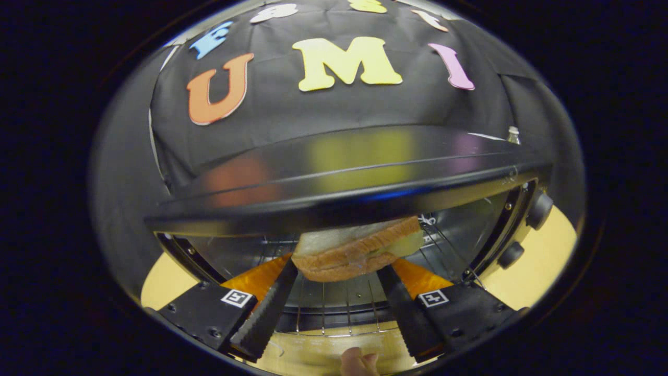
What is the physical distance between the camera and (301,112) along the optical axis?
49.8cm

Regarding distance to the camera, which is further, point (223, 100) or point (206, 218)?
point (223, 100)

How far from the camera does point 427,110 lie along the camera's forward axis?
20.14 inches

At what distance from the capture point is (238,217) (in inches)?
2.71

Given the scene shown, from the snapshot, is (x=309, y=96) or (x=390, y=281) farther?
(x=309, y=96)

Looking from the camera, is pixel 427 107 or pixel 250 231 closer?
pixel 250 231

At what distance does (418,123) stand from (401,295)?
2.095 feet

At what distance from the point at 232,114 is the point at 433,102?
75.3 cm

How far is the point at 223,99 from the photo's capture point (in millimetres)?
427

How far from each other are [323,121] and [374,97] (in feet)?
0.66

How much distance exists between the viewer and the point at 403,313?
0.07 meters

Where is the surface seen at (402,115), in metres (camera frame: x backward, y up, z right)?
(-0.520, 0.324, 0.227)

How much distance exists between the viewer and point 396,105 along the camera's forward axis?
1.642ft

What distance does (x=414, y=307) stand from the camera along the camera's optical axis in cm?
6.5

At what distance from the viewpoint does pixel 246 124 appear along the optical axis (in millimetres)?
490

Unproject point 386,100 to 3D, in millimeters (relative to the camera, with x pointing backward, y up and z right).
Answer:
(-487, 374, 165)

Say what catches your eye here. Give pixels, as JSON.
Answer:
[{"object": "sandwich", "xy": [354, 250]}, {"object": "wire rack", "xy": [334, 308]}, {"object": "toaster oven", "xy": [345, 182]}]

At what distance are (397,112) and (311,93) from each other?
0.31 metres
